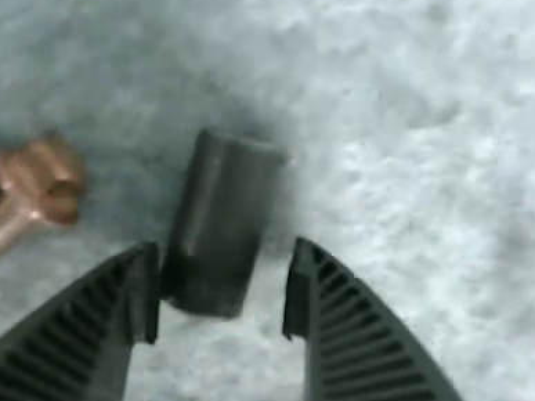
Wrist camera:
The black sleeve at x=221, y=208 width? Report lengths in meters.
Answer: roughly 0.017 meters
